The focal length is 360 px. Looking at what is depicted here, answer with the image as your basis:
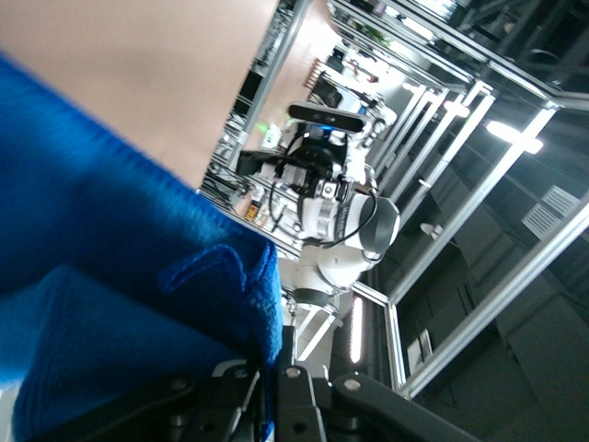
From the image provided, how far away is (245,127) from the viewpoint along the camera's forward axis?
2303mm

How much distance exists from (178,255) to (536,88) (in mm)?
1625

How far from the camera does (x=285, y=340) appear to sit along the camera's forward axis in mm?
146

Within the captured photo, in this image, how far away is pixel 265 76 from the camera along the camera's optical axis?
2185 millimetres

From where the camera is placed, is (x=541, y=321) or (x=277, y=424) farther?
(x=541, y=321)

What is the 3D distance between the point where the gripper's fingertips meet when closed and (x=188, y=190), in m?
0.092

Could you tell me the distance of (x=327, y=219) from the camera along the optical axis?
470mm

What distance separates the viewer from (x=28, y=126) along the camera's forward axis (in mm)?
169

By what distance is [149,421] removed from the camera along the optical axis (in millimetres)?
98

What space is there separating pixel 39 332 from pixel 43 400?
0.027m

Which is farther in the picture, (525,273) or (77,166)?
(525,273)

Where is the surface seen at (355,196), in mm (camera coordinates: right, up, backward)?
(76, 37, -465)

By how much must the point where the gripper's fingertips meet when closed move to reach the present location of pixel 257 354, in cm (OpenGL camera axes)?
(-0.5, 1.4, 3.0)

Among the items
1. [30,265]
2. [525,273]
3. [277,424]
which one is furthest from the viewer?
[525,273]

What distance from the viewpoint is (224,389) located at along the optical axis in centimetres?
10.8

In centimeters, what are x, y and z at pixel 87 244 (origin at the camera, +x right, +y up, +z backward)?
(-9.5, -0.9, -16.0)

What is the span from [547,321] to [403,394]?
2234mm

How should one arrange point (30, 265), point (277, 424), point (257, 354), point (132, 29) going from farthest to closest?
point (132, 29) > point (30, 265) > point (257, 354) > point (277, 424)

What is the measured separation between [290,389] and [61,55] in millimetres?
681

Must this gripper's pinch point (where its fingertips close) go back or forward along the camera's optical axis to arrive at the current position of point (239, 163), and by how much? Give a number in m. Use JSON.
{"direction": "forward", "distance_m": 0.287}

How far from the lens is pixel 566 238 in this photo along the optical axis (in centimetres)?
97.5

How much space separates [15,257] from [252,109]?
222.5 centimetres

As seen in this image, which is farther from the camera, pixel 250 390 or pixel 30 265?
pixel 30 265

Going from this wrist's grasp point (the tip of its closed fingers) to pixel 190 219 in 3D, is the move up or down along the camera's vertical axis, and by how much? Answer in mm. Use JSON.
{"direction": "up", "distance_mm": 65}

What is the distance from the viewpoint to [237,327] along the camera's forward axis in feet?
0.468

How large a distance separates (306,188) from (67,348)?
33.8 centimetres

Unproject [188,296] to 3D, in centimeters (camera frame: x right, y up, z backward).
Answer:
(-4.5, -2.9, -14.7)
